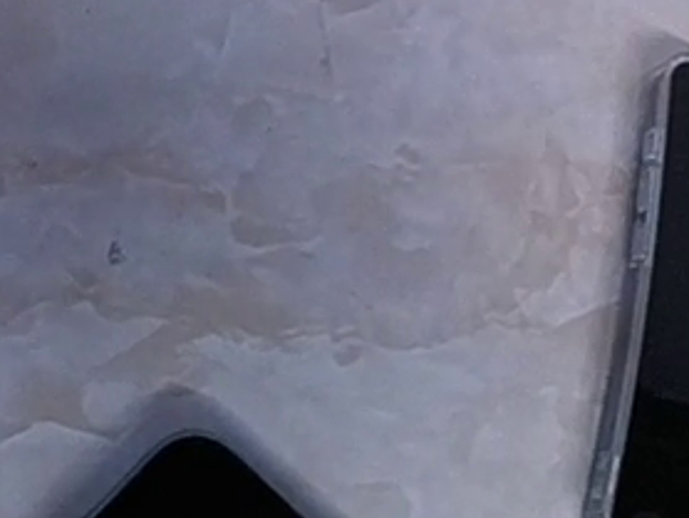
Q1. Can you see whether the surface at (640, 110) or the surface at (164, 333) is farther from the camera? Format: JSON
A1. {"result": "surface at (640, 110)"}

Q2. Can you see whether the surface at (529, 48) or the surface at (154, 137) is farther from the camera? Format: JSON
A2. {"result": "surface at (529, 48)"}

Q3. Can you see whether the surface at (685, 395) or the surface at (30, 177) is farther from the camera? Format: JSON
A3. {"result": "surface at (685, 395)"}

